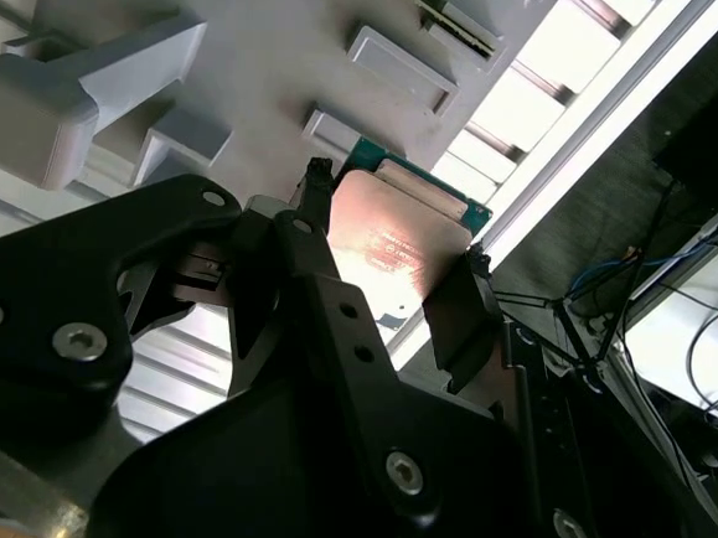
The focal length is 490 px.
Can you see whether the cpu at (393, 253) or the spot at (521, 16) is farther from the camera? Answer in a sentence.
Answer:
Of the pair the cpu at (393, 253) and the spot at (521, 16), the one farther out is the spot at (521, 16).
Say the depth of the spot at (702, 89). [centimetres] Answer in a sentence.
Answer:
The range from the camera to the spot at (702, 89) is 106.6 cm.
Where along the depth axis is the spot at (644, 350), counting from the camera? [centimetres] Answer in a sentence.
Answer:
The estimated depth of the spot at (644, 350) from the camera is 131.6 cm.
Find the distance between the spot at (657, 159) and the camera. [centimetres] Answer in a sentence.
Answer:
The photo places the spot at (657, 159) at a depth of 113.5 cm.
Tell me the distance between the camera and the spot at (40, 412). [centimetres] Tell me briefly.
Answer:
The depth of the spot at (40, 412) is 5.8 cm.
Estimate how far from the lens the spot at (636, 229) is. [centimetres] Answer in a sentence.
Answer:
The spot at (636, 229) has a depth from the camera of 127.1 cm.
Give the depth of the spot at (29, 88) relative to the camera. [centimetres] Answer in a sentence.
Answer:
The spot at (29, 88) lies at roughly 12.7 cm from the camera.
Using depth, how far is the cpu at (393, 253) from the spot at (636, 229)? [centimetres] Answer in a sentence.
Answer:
The direct distance between the cpu at (393, 253) and the spot at (636, 229) works out to 132.7 cm.
